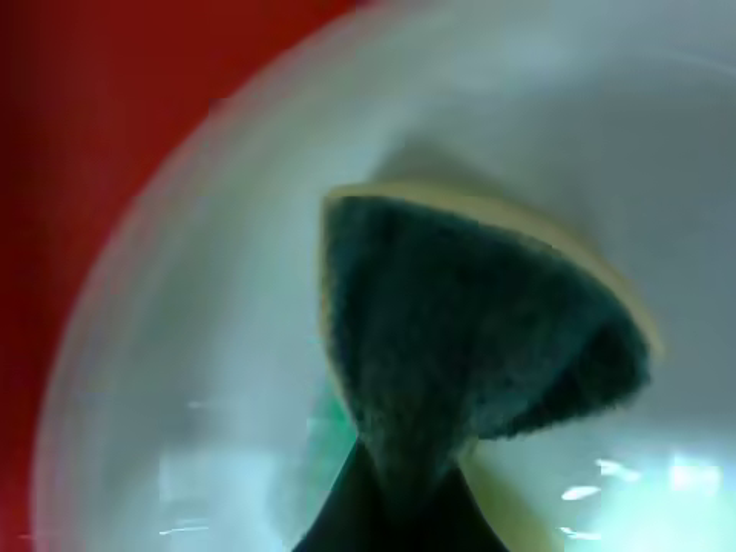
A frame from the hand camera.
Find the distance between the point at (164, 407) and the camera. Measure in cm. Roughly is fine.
10
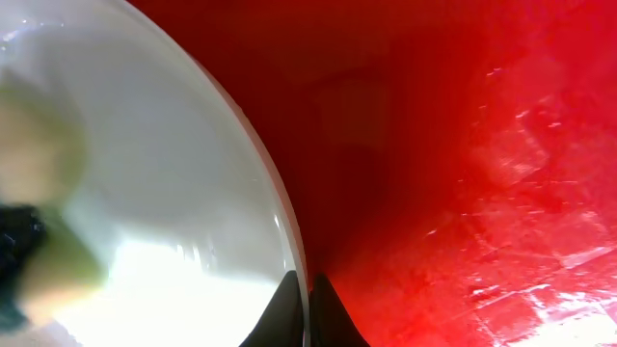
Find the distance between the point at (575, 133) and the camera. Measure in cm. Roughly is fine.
7
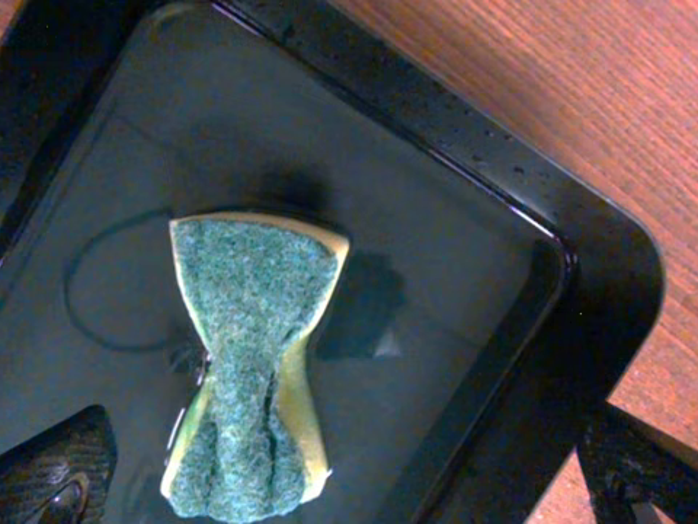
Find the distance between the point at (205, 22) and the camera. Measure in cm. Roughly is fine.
15
